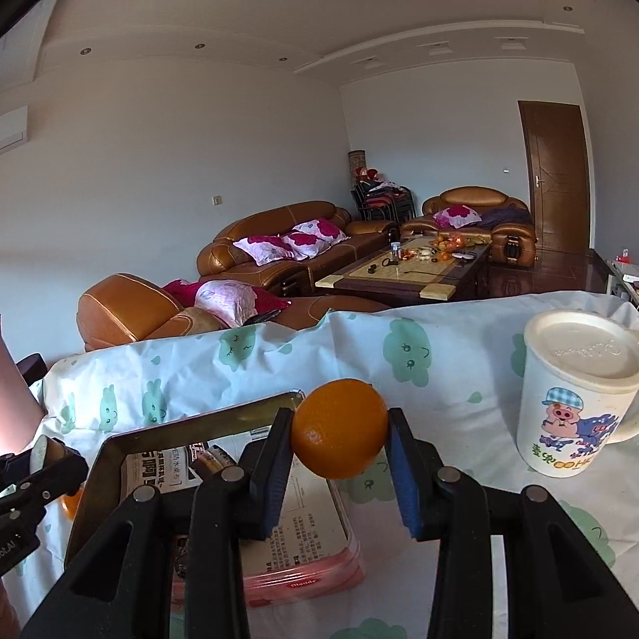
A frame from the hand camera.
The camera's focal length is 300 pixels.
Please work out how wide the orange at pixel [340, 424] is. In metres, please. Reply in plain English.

Somewhere near 0.034m.

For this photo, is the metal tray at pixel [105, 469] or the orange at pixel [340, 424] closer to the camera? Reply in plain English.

That's the orange.

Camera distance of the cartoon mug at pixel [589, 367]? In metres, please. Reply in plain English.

About 0.129m from the camera.

